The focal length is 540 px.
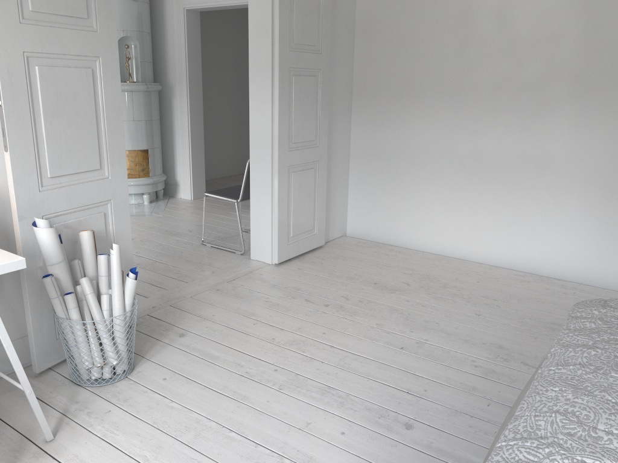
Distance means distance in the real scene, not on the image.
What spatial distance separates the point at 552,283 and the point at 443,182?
1.16 m

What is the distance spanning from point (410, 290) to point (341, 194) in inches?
57.2

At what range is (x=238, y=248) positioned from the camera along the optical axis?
4.61 m

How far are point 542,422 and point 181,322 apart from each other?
2.27 metres

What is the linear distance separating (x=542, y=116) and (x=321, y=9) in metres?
1.82

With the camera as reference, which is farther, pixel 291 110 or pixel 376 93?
pixel 376 93

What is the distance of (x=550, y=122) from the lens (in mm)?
3882

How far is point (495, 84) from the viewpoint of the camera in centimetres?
405

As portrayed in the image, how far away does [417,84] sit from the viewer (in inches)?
173

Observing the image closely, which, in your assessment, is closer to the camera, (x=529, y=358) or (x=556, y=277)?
(x=529, y=358)

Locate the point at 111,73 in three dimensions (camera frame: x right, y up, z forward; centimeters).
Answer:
(-100, 79, 271)

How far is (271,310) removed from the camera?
3362 mm

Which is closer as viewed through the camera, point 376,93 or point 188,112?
point 376,93

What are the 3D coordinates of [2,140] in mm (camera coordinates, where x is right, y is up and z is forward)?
(-1369, 400, 2387)

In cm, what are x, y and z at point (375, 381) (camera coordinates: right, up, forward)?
(32, -74, 259)

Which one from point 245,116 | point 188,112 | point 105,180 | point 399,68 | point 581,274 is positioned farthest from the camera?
point 245,116

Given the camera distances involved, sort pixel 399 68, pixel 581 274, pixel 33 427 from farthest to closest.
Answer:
1. pixel 399 68
2. pixel 581 274
3. pixel 33 427

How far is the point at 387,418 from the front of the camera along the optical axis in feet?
7.56

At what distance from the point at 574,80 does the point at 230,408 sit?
318 cm

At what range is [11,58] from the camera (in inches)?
87.5

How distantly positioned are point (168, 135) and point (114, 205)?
3.75m

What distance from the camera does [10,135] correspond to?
89.1 inches

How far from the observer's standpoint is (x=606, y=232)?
3.82 meters
